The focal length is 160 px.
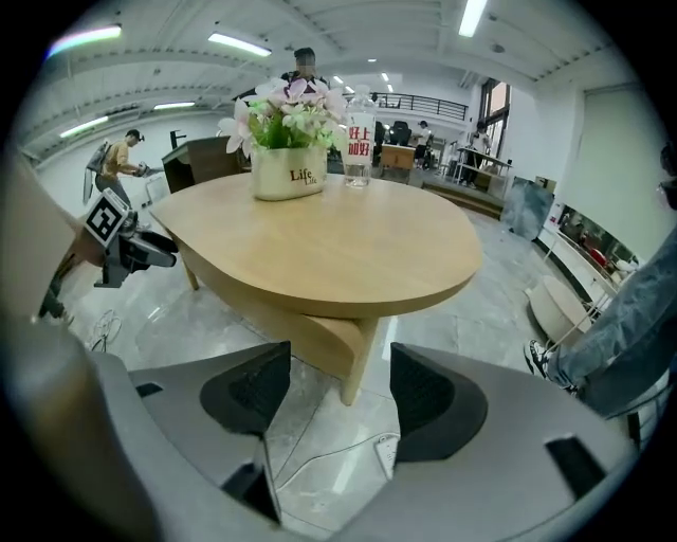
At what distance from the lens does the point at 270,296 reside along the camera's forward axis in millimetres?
92

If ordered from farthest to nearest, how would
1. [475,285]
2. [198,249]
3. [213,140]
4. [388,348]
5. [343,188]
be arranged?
[213,140] > [475,285] > [388,348] > [343,188] > [198,249]

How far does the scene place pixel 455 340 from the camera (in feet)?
1.637

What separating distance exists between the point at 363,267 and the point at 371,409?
46.1cm

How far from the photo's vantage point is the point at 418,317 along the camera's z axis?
1.932 feet

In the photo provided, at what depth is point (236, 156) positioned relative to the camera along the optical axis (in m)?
1.103

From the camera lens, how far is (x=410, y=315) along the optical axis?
594mm

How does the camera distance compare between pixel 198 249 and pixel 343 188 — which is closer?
pixel 198 249

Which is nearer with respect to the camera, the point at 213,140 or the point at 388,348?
the point at 388,348

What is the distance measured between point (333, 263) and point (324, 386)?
17.66 inches

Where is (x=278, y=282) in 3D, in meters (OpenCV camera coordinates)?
(-0.035, 0.009, 0.093)

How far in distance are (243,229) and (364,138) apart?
0.296m

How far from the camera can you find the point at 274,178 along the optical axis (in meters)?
0.211

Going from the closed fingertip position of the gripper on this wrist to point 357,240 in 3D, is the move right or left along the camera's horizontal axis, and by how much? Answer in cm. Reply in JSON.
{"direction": "right", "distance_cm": 2.4}

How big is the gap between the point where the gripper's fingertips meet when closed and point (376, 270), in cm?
6.1

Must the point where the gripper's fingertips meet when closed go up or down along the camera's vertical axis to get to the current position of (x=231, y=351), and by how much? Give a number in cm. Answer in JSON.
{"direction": "down", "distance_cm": 23.4}

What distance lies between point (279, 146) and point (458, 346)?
76.7cm

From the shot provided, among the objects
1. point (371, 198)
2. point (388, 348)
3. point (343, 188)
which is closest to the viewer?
point (371, 198)

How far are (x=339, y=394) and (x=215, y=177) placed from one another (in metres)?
1.632

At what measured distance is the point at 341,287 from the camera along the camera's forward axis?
3.59 inches

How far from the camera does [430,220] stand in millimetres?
188

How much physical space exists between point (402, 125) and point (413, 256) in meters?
4.139

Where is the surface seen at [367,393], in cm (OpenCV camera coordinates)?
(8.7, 35.7, 38.3)

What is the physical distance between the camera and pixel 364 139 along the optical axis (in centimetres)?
27.3

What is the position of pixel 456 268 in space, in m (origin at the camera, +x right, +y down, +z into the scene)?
(0.095, 0.000, 0.110)

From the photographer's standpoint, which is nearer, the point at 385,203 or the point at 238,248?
the point at 238,248

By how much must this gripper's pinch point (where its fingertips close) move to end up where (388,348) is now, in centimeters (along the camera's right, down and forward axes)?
(18.0, 21.9, 38.4)
